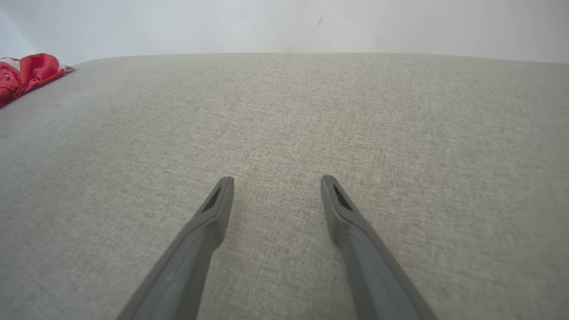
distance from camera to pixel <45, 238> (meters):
0.113
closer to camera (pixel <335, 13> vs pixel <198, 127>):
pixel <198, 127>
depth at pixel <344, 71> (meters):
0.202
